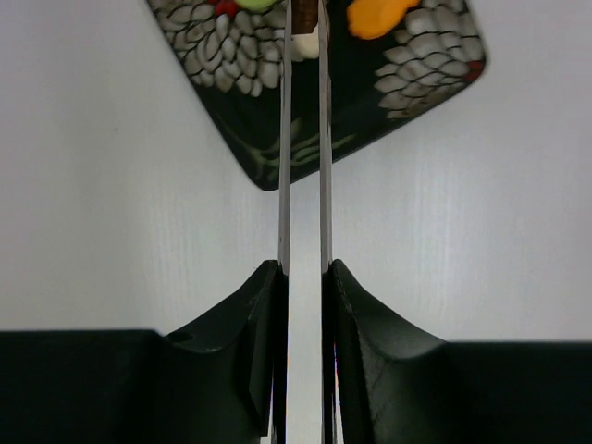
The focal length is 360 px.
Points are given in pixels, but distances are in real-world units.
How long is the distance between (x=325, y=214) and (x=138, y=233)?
157 millimetres

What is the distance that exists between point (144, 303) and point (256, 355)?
10.30 inches

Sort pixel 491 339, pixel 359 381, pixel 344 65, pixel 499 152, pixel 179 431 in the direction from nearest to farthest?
pixel 179 431
pixel 359 381
pixel 344 65
pixel 499 152
pixel 491 339

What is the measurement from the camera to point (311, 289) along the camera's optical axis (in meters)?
0.310

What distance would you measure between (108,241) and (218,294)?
10.2 cm

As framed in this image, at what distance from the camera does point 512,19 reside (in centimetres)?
26.6

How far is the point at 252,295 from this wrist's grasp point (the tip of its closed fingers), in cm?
4.7

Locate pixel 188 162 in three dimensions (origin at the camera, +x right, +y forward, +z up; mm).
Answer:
(-90, 288, 48)

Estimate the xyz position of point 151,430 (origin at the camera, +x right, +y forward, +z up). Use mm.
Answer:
(-16, 39, -23)

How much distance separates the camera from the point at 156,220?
0.298m

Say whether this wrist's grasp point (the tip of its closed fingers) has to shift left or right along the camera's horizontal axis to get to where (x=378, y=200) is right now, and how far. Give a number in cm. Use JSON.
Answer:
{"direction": "right", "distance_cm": 6.2}

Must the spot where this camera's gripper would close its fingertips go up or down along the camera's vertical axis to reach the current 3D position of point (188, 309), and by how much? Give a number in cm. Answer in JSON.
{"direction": "down", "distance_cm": 5.7}

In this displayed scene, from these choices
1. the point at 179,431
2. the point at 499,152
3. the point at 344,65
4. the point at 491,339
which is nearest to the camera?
the point at 179,431

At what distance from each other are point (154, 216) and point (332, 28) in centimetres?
20.2

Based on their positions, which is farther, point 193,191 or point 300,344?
point 300,344

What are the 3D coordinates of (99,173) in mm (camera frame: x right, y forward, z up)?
(-163, 291, 40)

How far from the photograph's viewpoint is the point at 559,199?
0.293 meters

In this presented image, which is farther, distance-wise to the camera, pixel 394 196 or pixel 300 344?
pixel 300 344

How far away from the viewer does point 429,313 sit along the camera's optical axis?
313mm

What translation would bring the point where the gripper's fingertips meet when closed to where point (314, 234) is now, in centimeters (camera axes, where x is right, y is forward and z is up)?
(1.1, 15.0, 0.9)

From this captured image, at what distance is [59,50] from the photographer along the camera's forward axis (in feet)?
0.892

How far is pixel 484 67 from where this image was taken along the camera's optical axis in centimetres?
24.5

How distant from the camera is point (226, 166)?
28.9 cm

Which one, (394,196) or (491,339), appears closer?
(394,196)

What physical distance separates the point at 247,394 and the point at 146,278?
0.263 m

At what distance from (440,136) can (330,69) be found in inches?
3.96

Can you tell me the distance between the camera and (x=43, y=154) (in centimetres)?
28.8
